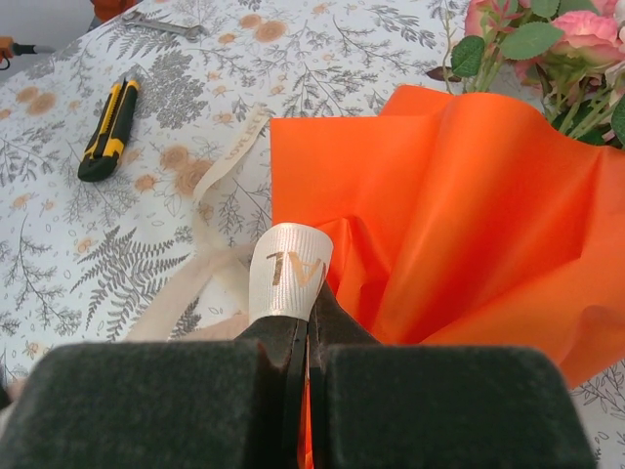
### 19 centimetres forward along the gripper axis — would that still leave it short of the yellow-and-black utility knife? Return a boolean.
true

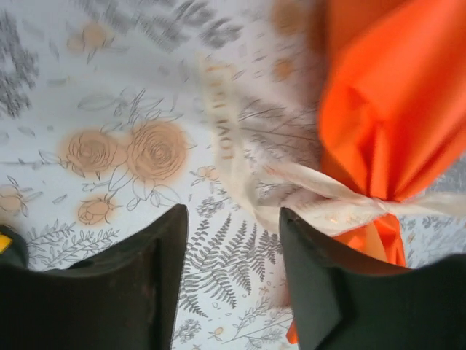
### 3 centimetres forward along the gripper axis — would that still leave it short of the ribbon near (332, 214)? Return a boolean.
true

